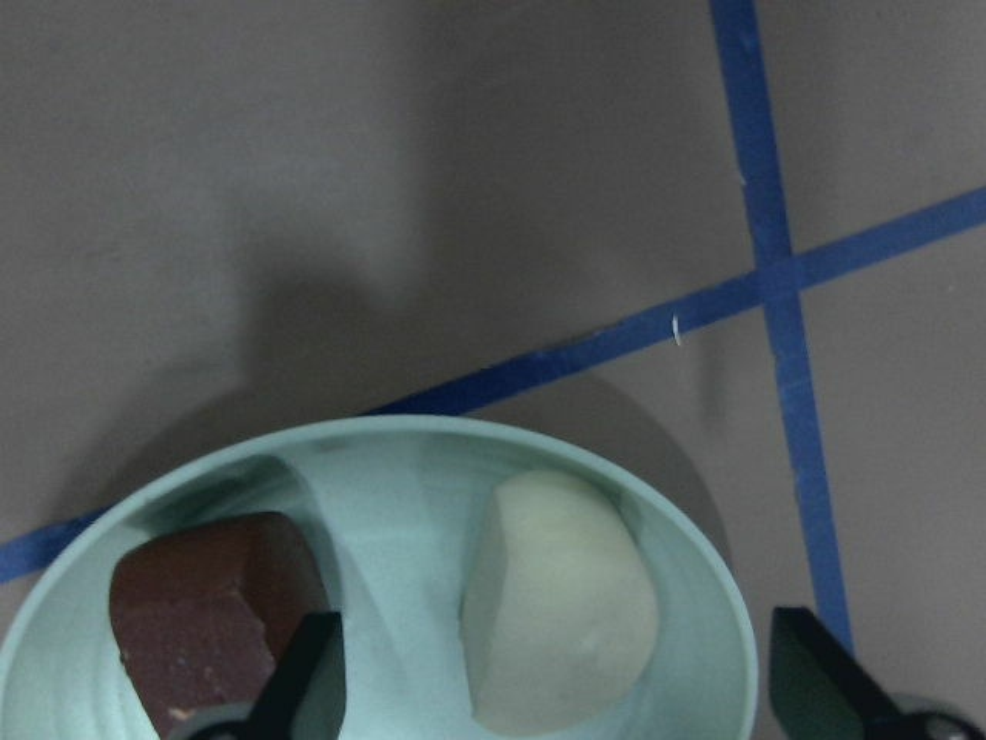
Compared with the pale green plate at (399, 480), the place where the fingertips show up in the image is lower.
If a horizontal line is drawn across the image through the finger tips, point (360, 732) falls below it.
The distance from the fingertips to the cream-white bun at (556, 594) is 10 millimetres.
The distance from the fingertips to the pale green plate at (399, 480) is 52 millimetres.
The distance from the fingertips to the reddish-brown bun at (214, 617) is 72 millimetres.
